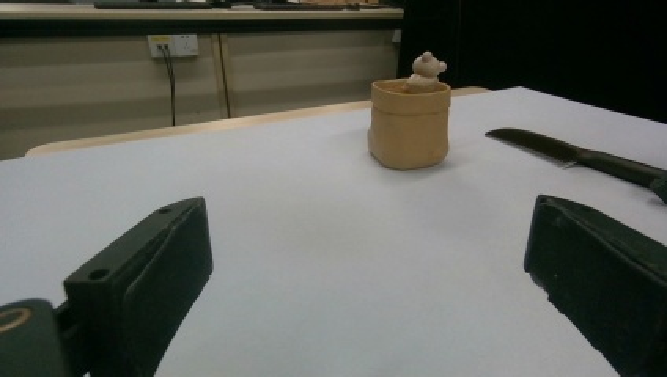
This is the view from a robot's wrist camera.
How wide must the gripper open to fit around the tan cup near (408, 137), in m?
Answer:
approximately 0.074 meters
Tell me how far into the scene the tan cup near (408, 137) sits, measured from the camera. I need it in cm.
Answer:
approximately 32.9 centimeters
